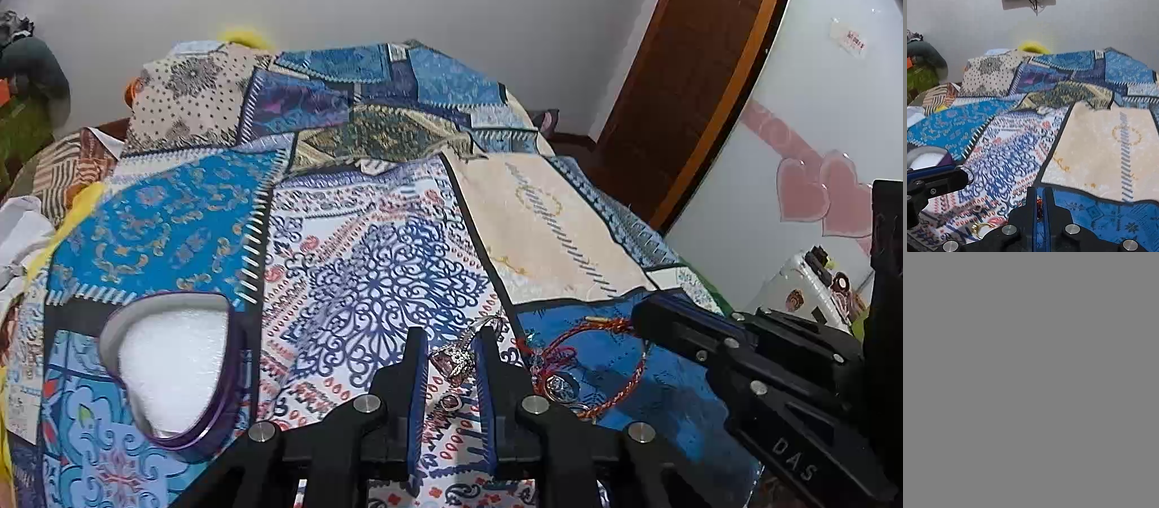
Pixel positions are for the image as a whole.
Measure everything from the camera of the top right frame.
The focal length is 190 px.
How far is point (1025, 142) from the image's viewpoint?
0.257m

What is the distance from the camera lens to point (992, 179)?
211 millimetres

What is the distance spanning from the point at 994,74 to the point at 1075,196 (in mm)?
585

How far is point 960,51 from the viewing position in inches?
62.02

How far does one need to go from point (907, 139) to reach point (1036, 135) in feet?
1.096

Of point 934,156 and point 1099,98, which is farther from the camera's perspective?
point 1099,98

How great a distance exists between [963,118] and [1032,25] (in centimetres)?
122.7

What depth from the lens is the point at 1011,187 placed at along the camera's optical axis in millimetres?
201

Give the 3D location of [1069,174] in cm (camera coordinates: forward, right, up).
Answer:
(20.8, 4.2, -5.6)

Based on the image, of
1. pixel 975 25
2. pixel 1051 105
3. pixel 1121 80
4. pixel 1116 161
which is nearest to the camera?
pixel 1116 161

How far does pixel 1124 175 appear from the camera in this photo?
21.0 centimetres

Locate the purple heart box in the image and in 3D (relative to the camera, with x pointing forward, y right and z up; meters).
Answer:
(927,159), at (0.288, -0.187, -0.054)

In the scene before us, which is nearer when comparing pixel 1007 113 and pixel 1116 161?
pixel 1116 161

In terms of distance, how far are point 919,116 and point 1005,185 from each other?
3.050 feet

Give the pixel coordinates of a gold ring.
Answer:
(980, 226)

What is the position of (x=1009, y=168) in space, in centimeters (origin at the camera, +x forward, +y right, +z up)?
(22.2, -2.9, -5.1)

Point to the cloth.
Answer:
(1107, 153)

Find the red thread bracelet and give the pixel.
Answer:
[1040,206]

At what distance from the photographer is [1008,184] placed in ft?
0.669

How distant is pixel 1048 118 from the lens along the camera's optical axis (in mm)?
302

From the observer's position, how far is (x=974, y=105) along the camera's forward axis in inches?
19.34
